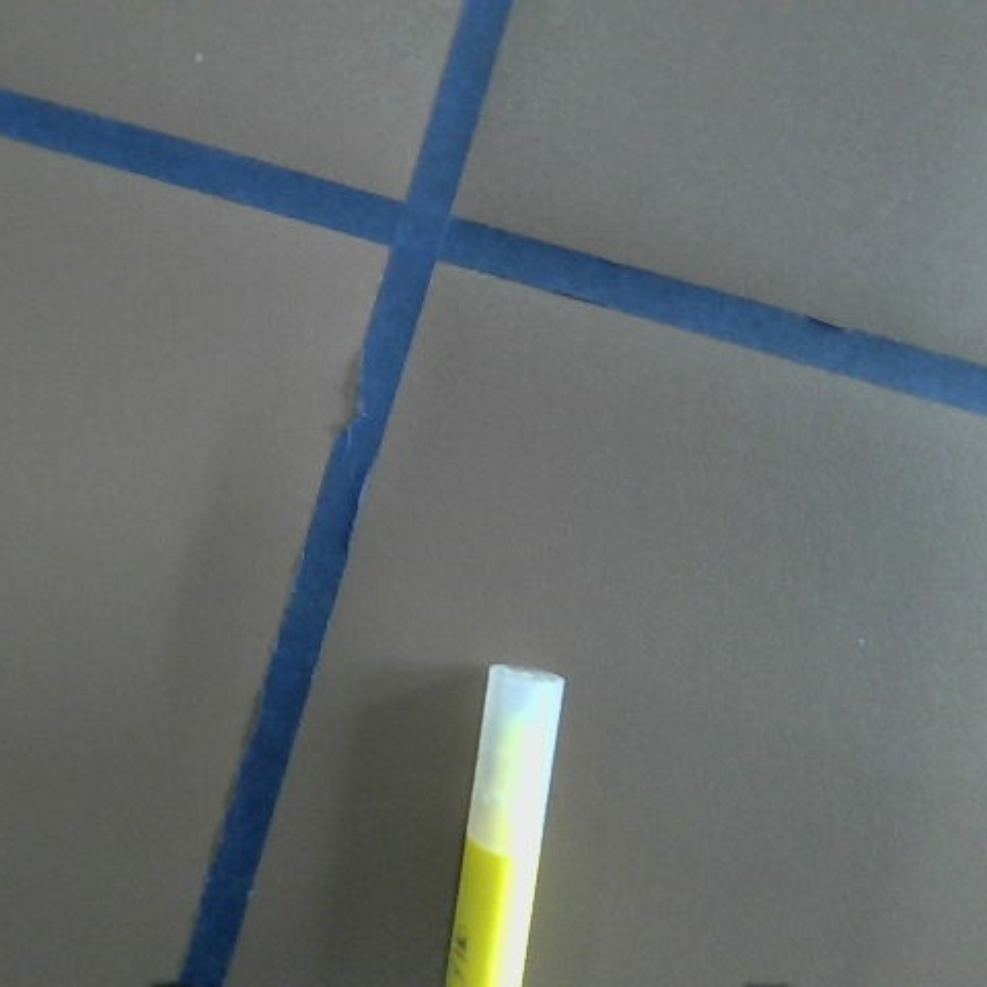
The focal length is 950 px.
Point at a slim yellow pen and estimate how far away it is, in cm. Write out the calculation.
Location: (525, 698)
Opposite edges: (468, 824), (541, 835)
Size in the image = sqrt((541 - 468)^2 + (835 - 824)^2) = 74 px
Real size ≈ 1.6 cm
Distance from the camera = focal length * real size / size in the image = 950 * 1.6 / 74 = 20.5 cm
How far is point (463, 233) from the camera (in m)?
0.209
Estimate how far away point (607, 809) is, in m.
0.208
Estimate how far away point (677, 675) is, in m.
0.208
